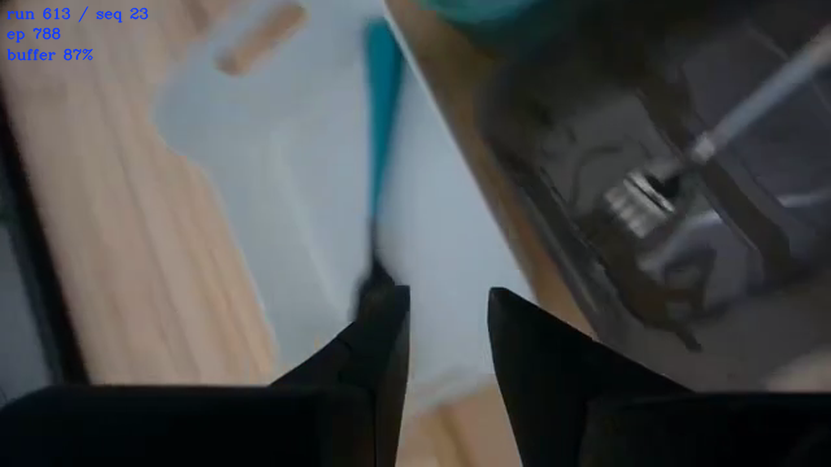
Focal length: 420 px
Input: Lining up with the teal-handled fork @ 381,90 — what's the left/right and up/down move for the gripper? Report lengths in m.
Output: left 0.032 meters and up 0.053 meters
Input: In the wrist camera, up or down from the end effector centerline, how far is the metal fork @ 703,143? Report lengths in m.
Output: up 0.032 meters
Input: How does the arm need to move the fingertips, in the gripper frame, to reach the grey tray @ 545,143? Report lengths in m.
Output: right 0.053 meters, up 0.028 meters and forward 0.117 meters
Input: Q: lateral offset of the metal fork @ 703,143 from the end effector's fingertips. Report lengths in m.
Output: right 0.116 meters
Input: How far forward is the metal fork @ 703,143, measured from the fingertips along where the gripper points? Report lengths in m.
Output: roughly 0.091 meters
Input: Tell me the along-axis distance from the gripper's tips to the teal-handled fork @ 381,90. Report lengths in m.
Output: roughly 0.157 meters
